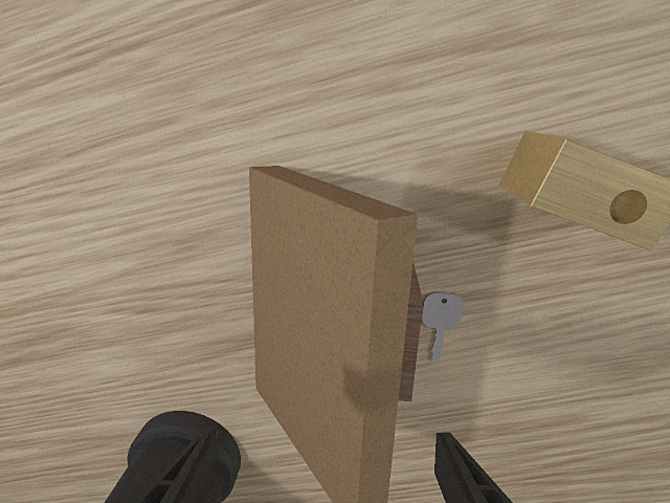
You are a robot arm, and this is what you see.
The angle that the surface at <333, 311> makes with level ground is 54°.
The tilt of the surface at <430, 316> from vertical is 90°.
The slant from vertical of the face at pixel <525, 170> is 0°.
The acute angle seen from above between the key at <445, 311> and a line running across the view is 87°.
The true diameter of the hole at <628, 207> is 0.7 in.
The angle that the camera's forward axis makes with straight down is 20°.
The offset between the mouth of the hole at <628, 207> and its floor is 0.4 in.
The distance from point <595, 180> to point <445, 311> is 5.0 in.
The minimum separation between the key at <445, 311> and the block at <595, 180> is 3.1 in.
